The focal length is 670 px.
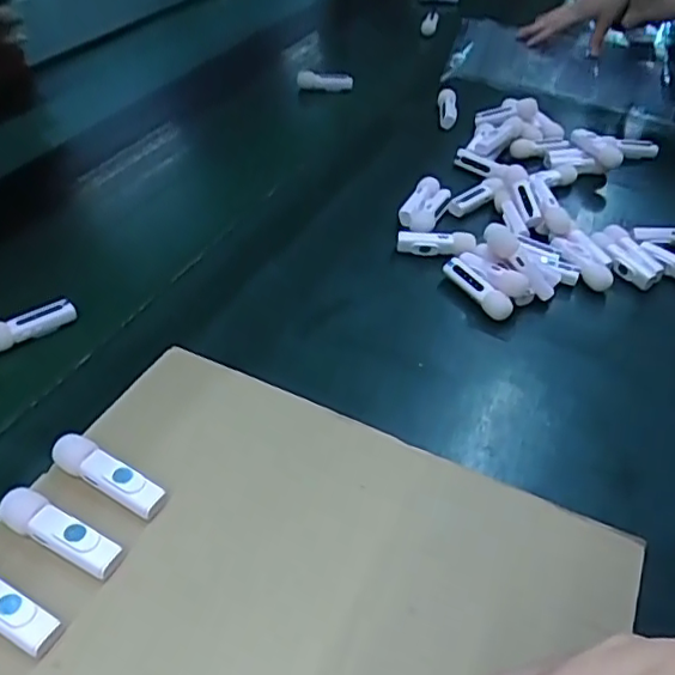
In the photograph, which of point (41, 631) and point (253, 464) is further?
point (253, 464)

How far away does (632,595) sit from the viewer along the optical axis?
0.329 m

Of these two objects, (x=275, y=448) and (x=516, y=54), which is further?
(x=516, y=54)

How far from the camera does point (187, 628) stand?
0.993 ft

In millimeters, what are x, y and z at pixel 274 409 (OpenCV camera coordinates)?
(-37, 43, 394)

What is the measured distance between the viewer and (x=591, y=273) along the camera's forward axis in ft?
1.750

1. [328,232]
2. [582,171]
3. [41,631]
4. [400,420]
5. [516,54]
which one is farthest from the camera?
[516,54]

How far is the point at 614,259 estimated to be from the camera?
54.1cm

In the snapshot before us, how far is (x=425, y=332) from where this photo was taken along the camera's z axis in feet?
1.598

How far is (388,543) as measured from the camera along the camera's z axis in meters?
0.339

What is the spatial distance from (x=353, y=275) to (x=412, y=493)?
0.212 metres

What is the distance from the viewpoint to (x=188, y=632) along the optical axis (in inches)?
11.88

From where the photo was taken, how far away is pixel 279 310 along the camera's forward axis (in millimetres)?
480

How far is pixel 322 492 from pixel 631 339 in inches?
11.29

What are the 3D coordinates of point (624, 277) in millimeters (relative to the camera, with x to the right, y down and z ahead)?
(231, -49, 540)

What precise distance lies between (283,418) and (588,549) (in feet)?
0.583

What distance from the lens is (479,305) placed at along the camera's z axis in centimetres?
50.5

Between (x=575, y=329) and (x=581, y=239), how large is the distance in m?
0.089

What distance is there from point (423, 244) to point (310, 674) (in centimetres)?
34.5

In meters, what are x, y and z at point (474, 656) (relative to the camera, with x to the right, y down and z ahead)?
(0.062, 0.145, 0.305)

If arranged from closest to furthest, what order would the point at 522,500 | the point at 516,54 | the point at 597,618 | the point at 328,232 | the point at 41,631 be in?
the point at 41,631 → the point at 597,618 → the point at 522,500 → the point at 328,232 → the point at 516,54

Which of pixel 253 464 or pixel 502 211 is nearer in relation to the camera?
pixel 253 464

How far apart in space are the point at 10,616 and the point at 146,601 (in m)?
0.057
